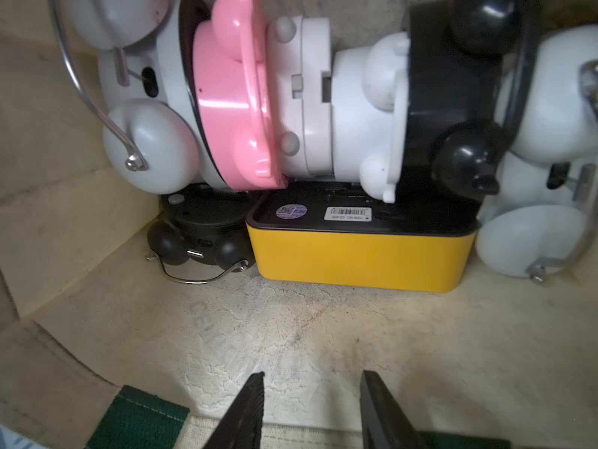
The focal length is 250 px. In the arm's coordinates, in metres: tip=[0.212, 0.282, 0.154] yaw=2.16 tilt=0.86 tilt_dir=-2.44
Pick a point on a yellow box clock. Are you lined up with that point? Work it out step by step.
Yellow box clock: pixel (358, 253)
Going straight down, the gripper lands at: (327, 369)
Offset right in the picture ≈ 0.019 m
Offset up in the picture ≈ 0.056 m
Picture right, in the arm's axes = (cos(yaw), sin(yaw)) = (cos(2.16), sin(2.16)) = (-0.556, 0.831)
Picture up, in the arm's axes = (-sin(yaw), cos(yaw)) = (-0.831, -0.556)
Move = offset right × picture right + offset up × picture up = 0.019 × (-0.556, 0.831) + 0.056 × (-0.831, -0.556) = (-0.057, -0.015) m
Goal = tip + move = (0.212, 0.282) + (-0.057, -0.015) = (0.155, 0.267) m
Length of the move = √((-0.057)² + (-0.015)²) = 0.059 m
Lined up (within 0.02 m)? 0.059 ≥ 0.02, so no
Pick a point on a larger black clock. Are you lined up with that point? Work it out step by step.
Larger black clock: pixel (451, 97)
Going straight down, the gripper lands at: (327, 369)
Offset right in the picture ≈ 0.054 m
Offset up in the picture ≈ 0.091 m
Picture right, in the arm's axes = (cos(yaw), sin(yaw)) = (cos(2.16), sin(2.16)) = (-0.556, 0.831)
Picture up, in the arm's axes = (-sin(yaw), cos(yaw)) = (-0.831, -0.556)
Move = offset right × picture right + offset up × picture up = 0.054 × (-0.556, 0.831) + 0.091 × (-0.831, -0.556) = (-0.106, -0.006) m
Goal = tip + move = (0.212, 0.282) + (-0.106, -0.006) = (0.106, 0.276) m
Length of the move = √((-0.106)² + (-0.006)²) = 0.106 m
Lined up (within 0.02 m)? 0.106 ≥ 0.02, so no
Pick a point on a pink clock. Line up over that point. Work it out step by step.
Pink clock: pixel (229, 106)
Going straight down, the gripper lands at: (327, 369)
Offset right in the picture ≈ -0.035 m
Offset up in the picture ≈ 0.102 m
Picture right, in the arm's axes = (cos(yaw), sin(yaw)) = (cos(2.16), sin(2.16)) = (-0.556, 0.831)
Picture up, in the arm's axes = (-sin(yaw), cos(yaw)) = (-0.831, -0.556)
Move = offset right × picture right + offset up × picture up = -0.035 × (-0.556, 0.831) + 0.102 × (-0.831, -0.556) = (-0.065, -0.086) m
Goal = tip + move = (0.212, 0.282) + (-0.065, -0.086) = (0.147, 0.196) m
Length of the move = √((-0.065)² + (-0.086)²) = 0.108 m
Already lined up (within 0.02 m)? 0.108 ≥ 0.02, so no
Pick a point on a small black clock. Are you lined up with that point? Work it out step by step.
Small black clock: pixel (199, 230)
Going straight down, the gripper lands at: (327, 369)
Offset right in the picture ≈ -0.081 m
Offset up in the picture ≈ 0.075 m
Picture right, in the arm's axes = (cos(yaw), sin(yaw)) = (cos(2.16), sin(2.16)) = (-0.556, 0.831)
Picture up, in the arm's axes = (-sin(yaw), cos(yaw)) = (-0.831, -0.556)
Move = offset right × picture right + offset up × picture up = -0.081 × (-0.556, 0.831) + 0.075 × (-0.831, -0.556) = (-0.017, -0.109) m
Goal = tip + move = (0.212, 0.282) + (-0.017, -0.109) = (0.195, 0.173) m
Length of the move = √((-0.017)² + (-0.109)²) = 0.110 m
Lined up (within 0.02 m)? 0.110 ≥ 0.02, so no
